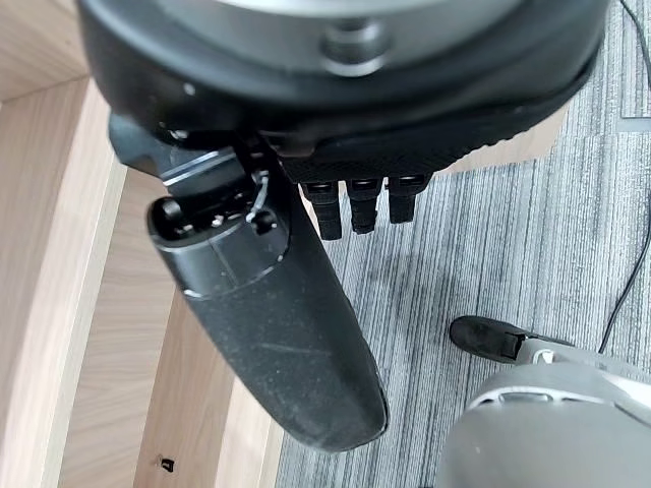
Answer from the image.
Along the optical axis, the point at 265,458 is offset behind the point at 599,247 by 9.8 centimetres.
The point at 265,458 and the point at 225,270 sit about 65.5 centimetres from each other.
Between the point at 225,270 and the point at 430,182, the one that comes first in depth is the point at 225,270.
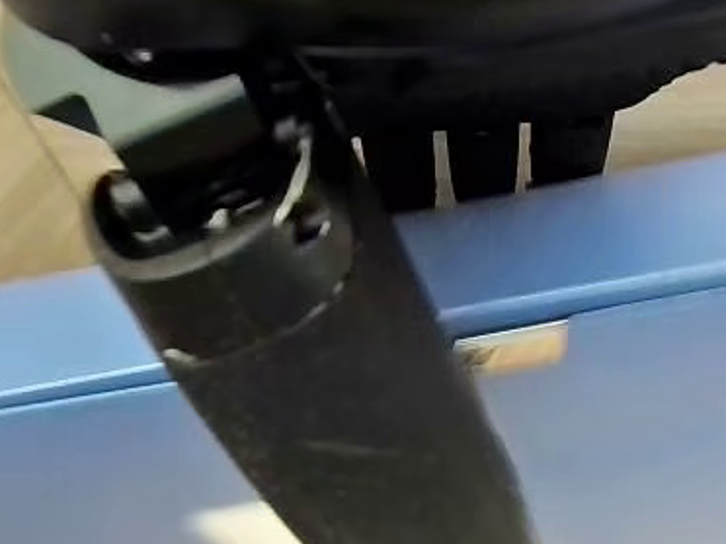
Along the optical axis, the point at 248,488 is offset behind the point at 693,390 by 4.0 centimetres.
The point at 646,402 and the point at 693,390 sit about 0.8 centimetres from each other.
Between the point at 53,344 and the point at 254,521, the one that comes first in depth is the point at 53,344.
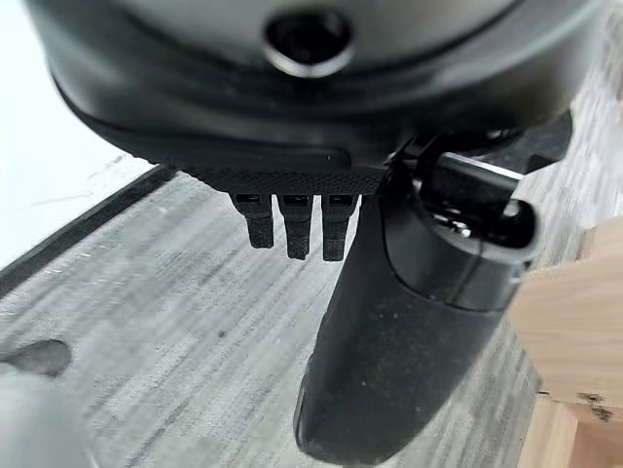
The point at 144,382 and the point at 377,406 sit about 57.9 centimetres from each other.
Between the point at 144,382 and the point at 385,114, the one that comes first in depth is the point at 385,114.
